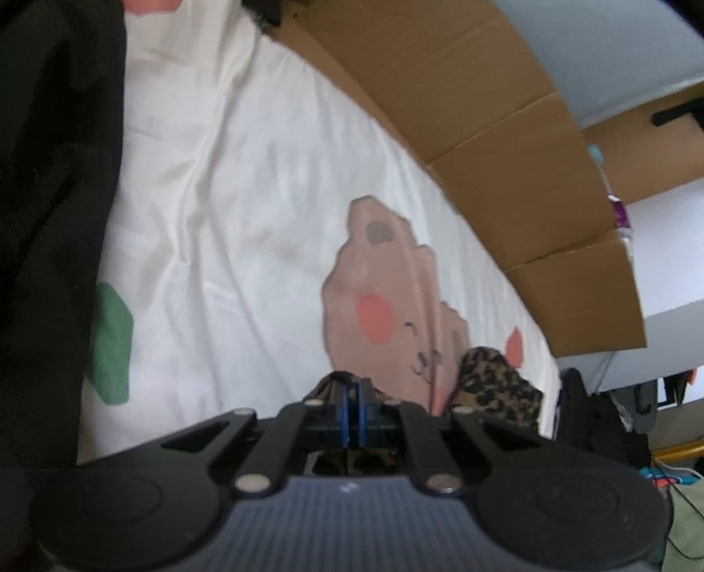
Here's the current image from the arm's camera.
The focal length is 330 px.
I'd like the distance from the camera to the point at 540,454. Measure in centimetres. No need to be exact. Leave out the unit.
6
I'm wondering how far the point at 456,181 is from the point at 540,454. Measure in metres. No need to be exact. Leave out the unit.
0.43
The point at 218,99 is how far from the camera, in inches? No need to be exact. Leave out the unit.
7
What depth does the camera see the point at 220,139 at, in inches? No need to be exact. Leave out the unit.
7
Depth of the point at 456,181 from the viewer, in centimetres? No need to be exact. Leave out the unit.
42
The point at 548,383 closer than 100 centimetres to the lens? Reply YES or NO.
YES
